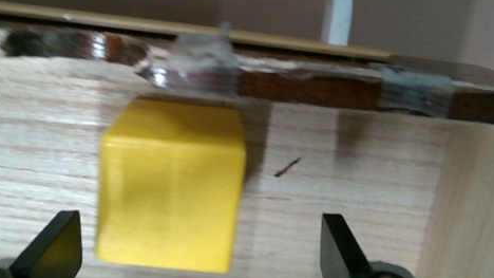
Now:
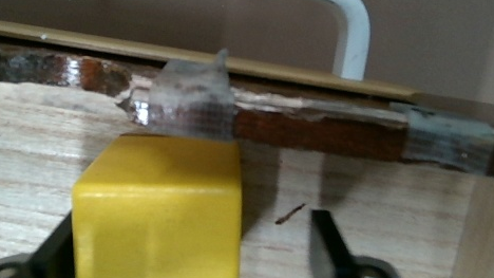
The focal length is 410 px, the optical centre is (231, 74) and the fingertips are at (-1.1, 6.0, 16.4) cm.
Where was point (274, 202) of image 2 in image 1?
[273, 157]
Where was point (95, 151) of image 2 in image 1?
[111, 119]
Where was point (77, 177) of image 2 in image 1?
[96, 142]
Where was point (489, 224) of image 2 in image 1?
[461, 168]
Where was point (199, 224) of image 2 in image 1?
[206, 175]
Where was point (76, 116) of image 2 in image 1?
[93, 88]
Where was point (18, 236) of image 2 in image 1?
[46, 197]
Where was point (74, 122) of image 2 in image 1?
[91, 93]
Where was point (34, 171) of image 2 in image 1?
[57, 139]
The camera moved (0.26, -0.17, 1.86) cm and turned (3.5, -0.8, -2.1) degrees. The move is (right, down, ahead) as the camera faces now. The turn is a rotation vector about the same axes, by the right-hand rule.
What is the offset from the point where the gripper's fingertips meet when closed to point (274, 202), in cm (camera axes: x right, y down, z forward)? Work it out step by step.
Match in image 1: (273, 157)
Lens distortion: small
With the camera's turn undone = (273, 157) rotated by (-3.5, 0.8, 2.1) degrees = (276, 185)
Shift in y = 185 − 202 = -17 px
Pixels from centre = 185 − 74 = 111 px
Depth = (focal length × move down − pixels from centre × move ahead) ÷ shift = (410 × (-0.17) − 111 × 1.86) ÷ (-17) = (-69.7 − 206.46) ÷ (-17) = -276.16 ÷ (-17) = 16.2 cm
Right of the camera = (x − centre x) × depth ÷ focal length = (274 − 231) × 16.2 ÷ 410 = 1.7 cm
Down from the camera = (y − centre y) × depth ÷ focal length = (202 − 74) × 16.2 ÷ 410 = 5.1 cm
Offset = (right, down, depth) − fingertips = (1.7, 5.1, 16.2) − (-1.1, 6.0, 16.4) = (2.8, -0.9, -0.2) cm
Between the fingers? maybe
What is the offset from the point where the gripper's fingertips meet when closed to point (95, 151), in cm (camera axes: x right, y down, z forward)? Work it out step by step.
Match in image 1: (111, 119)
Lens distortion: small
With the camera's turn undone = (111, 119) rotated by (-3.5, 0.8, 2.1) degrees = (114, 140)
Shift in x = 114 − 95 = 19 px
Pixels from centre = 114 − 231 = -117 px
Depth = (focal length × move right − pixels from centre × move ahead) ÷ shift = (410 × 0.26 − (-117) × 1.86) ÷ 19 = (106.6 − (-217.62)) ÷ 19 = 324.22 ÷ 19 = 17.1 cm
Right of the camera = (x − centre x) × depth ÷ focal length = (95 − 231) × 17.1 ÷ 410 = -5.7 cm
Down from the camera = (y − centre y) × depth ÷ focal length = (151 − 74) × 17.1 ÷ 410 = 3.2 cm
Offset = (right, down, depth) − fingertips = (-5.7, 3.2, 17.1) − (-1.1, 6.0, 16.4) = (-4.6, -2.8, 0.7) cm
Between the fingers? no
